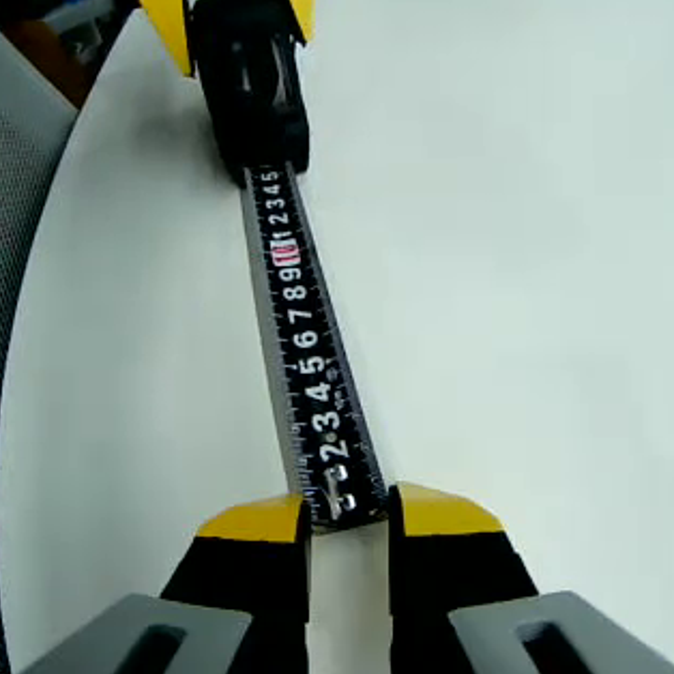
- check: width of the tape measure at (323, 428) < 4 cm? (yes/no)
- Yes
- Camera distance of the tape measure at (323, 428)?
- Approximately 13.4 cm
